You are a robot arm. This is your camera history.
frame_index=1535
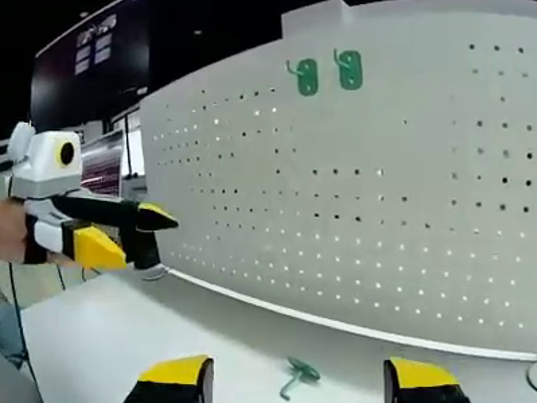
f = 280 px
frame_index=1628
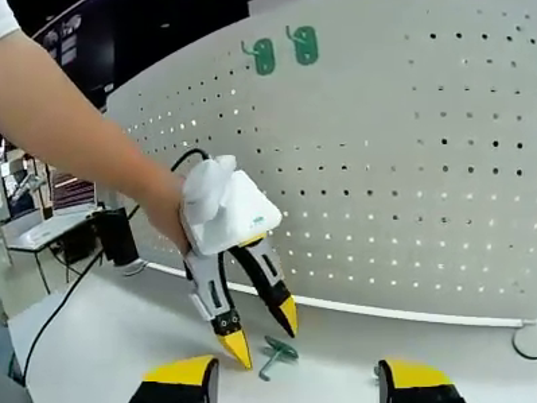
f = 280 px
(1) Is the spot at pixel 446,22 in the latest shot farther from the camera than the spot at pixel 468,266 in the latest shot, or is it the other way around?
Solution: spot at pixel 468,266 in the latest shot
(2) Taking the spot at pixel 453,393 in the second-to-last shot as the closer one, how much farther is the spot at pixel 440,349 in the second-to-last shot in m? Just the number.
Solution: 0.202
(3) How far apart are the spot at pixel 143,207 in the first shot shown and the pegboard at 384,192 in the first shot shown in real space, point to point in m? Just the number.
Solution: 0.254
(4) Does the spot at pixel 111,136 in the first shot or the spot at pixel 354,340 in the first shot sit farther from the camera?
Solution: spot at pixel 111,136 in the first shot
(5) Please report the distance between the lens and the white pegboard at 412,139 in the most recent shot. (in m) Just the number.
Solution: 0.242
